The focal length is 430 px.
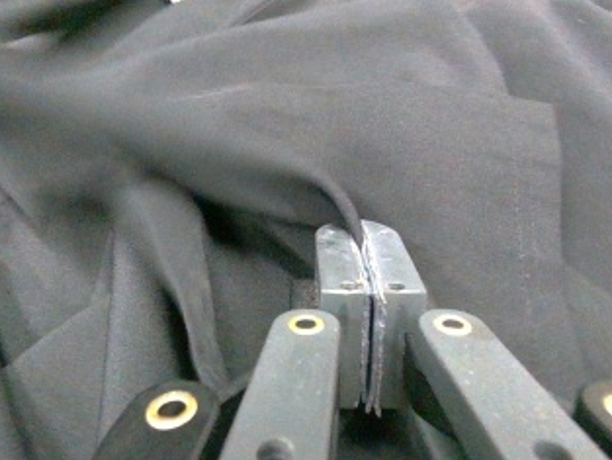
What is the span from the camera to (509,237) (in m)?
0.123

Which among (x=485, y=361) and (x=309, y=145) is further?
(x=309, y=145)

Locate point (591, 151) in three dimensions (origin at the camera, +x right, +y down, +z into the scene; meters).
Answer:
(0.102, -0.028, 0.148)

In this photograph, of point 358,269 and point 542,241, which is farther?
point 542,241

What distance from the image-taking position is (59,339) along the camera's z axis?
11.2 centimetres

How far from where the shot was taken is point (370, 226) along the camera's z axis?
107 millimetres

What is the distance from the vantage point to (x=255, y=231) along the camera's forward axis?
0.135 meters

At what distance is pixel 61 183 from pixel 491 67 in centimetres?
17.2

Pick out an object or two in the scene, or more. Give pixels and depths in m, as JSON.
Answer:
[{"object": "cloth", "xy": [450, 161], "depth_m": 0.135}]

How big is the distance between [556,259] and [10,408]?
0.147 meters

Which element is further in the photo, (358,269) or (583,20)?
(583,20)

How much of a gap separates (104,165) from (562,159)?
16.3 cm

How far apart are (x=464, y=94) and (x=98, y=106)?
0.134m

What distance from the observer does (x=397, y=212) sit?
12.5 cm

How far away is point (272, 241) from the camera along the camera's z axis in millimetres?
133

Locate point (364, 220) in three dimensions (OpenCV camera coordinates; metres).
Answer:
(0.016, -0.003, 0.112)

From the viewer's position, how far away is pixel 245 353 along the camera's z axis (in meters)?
0.109

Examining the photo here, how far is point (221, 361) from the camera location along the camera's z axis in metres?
0.103
